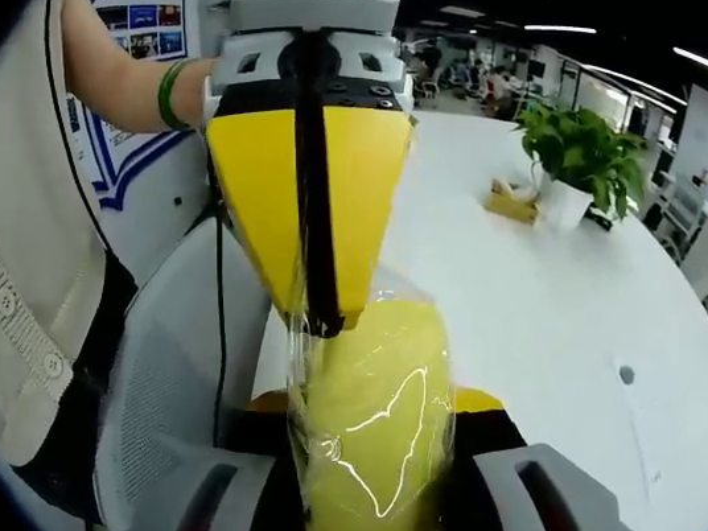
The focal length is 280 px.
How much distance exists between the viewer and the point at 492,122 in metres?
1.418

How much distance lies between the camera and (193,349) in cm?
31.4

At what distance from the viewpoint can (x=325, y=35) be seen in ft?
0.294

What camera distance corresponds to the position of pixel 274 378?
34.7cm

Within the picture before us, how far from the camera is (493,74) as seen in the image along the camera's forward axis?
4.029 m

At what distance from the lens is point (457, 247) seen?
528 millimetres

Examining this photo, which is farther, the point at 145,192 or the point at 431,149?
the point at 145,192

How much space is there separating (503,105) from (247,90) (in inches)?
227.64

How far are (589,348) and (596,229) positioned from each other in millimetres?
461

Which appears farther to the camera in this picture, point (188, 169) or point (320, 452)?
point (188, 169)

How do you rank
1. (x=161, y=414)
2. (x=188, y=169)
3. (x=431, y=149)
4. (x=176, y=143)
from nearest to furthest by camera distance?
(x=161, y=414), (x=431, y=149), (x=176, y=143), (x=188, y=169)

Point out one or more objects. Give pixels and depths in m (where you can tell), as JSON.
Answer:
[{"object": "yellow silicone block", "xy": [375, 435]}, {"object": "potted plant", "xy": [583, 164], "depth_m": 0.414}, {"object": "white tabletop", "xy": [558, 309], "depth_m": 0.395}]

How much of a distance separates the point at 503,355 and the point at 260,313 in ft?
1.259

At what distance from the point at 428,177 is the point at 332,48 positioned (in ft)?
2.405

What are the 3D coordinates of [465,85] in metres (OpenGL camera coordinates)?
(2.175, 3.651, -4.428)

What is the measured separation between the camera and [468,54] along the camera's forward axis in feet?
13.070

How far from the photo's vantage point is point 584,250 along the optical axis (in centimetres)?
51.0

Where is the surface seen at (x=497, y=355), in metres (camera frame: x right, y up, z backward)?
(0.205, -0.132, -0.350)
